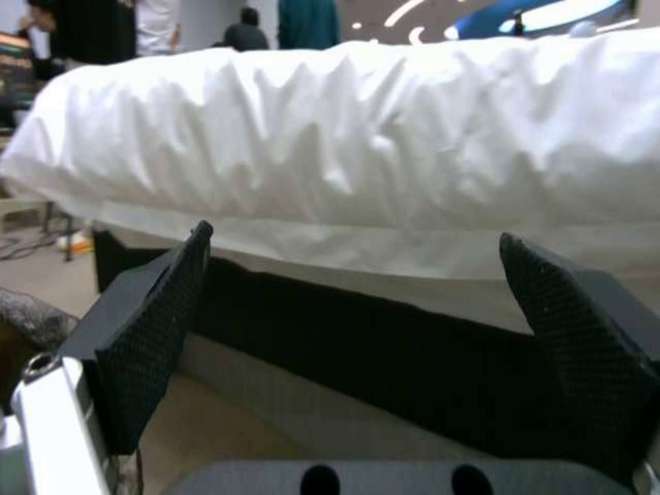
**Can you measure the surface at column 218, row 273 to the surface at column 518, row 322 (m)? Just the number.**
0.468

**How much more remote from the camera is the surface at column 515, row 326 than the surface at column 577, row 253 (m)? Just the number.**
0.084

**How far does the camera sit from the surface at column 518, row 322 (m)? Just the number.**
0.390

**Range to the surface at column 218, row 273 (m)? Just the number.**
0.594

**Compute the norm of the vector from the surface at column 515, row 326 to the surface at column 577, row 253. Report lengths in m. Just the number.**
0.108

